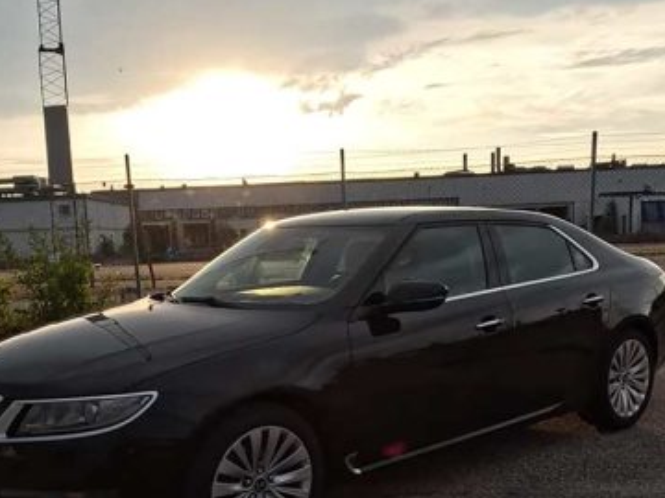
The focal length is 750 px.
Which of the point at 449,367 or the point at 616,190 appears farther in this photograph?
the point at 616,190

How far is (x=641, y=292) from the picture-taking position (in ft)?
16.9

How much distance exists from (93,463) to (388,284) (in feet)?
5.53

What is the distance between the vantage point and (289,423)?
3.28 meters

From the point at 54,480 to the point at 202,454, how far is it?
1.93ft

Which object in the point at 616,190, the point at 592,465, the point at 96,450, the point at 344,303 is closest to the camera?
the point at 96,450

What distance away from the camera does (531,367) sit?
14.2 ft

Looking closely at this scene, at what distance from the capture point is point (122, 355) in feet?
10.4

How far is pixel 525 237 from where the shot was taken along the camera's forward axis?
470cm

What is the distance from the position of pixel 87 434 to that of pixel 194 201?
61.0 m

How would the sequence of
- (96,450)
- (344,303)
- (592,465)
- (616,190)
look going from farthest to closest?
1. (616,190)
2. (592,465)
3. (344,303)
4. (96,450)

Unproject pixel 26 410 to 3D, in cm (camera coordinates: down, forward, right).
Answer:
(66, 297, -125)

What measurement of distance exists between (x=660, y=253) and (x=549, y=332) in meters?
26.5

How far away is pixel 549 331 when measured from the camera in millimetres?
4434

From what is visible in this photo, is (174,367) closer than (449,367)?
Yes

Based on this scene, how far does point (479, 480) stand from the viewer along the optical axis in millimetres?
4138

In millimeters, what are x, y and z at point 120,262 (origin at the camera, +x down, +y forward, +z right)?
(342, 17913, -5158)

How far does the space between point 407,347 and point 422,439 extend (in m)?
0.52

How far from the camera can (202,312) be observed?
380 centimetres

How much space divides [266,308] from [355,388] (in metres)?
0.60

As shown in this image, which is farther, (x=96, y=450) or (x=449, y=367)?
(x=449, y=367)

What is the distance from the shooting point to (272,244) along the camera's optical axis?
455cm

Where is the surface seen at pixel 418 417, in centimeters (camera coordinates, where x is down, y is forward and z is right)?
(86, 378, 43)
